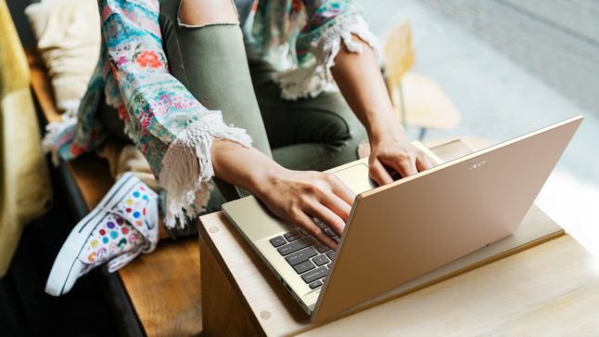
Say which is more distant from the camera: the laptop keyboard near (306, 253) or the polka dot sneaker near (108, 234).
The polka dot sneaker is farther.
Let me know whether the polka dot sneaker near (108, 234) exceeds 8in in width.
no
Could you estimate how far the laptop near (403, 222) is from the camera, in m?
The laptop near (403, 222) sits about 0.861m away.
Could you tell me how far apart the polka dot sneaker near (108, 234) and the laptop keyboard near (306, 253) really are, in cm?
Just about 45.5cm.
